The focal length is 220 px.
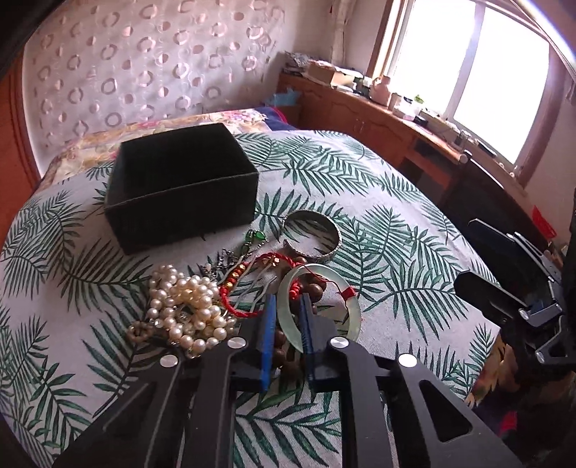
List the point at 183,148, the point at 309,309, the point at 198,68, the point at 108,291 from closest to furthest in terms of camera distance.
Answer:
1. the point at 309,309
2. the point at 108,291
3. the point at 183,148
4. the point at 198,68

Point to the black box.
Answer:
[182, 184]

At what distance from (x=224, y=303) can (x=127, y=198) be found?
6.26 inches

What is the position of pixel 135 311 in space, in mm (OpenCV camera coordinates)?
(-115, 50, 132)

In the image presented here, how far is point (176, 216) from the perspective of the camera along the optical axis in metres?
0.158

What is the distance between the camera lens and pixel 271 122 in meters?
1.160

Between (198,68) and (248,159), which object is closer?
(248,159)

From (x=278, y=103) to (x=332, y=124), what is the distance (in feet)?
1.576

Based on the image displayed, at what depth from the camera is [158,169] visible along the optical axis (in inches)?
8.68

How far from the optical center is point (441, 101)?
110.1cm

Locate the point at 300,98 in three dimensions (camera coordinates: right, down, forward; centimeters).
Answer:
(11.2, -126.9, 161.3)

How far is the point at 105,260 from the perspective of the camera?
151 millimetres

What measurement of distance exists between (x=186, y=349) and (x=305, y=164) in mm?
276

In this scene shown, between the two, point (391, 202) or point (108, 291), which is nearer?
point (108, 291)

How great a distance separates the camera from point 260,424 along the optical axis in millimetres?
103

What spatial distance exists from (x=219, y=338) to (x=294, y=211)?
5.50 inches

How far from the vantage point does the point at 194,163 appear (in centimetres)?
24.0

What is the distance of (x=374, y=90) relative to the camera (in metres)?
1.257
